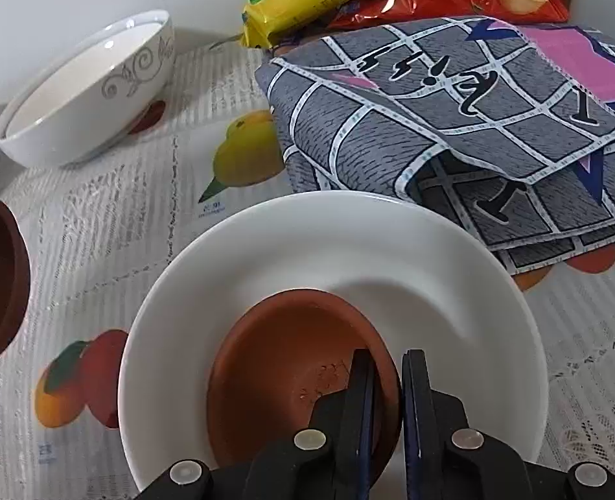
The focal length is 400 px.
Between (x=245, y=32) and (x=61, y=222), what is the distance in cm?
21.2

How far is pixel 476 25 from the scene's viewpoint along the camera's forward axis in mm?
211

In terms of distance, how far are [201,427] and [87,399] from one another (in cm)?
9.9

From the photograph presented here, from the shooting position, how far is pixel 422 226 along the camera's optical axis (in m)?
0.12

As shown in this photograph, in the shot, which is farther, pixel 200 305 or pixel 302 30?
pixel 302 30

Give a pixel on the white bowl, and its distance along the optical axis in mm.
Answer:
(471, 286), 111 mm

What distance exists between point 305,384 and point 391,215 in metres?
0.06

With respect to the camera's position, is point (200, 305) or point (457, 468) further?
point (200, 305)

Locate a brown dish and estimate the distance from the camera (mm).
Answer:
(302,375), 125 mm

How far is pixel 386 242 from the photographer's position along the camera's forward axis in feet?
0.43

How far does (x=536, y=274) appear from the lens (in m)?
0.16

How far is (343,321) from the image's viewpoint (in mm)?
117

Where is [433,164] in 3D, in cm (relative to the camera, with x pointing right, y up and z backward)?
(5.8, 4.1, -17.7)

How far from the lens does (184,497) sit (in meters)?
0.06

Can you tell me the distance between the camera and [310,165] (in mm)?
194

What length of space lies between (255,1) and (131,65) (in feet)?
0.39

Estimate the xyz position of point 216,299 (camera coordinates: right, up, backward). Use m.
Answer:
(-0.032, -0.017, -0.136)

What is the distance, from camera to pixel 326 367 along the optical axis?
0.13 meters

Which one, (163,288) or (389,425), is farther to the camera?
(163,288)
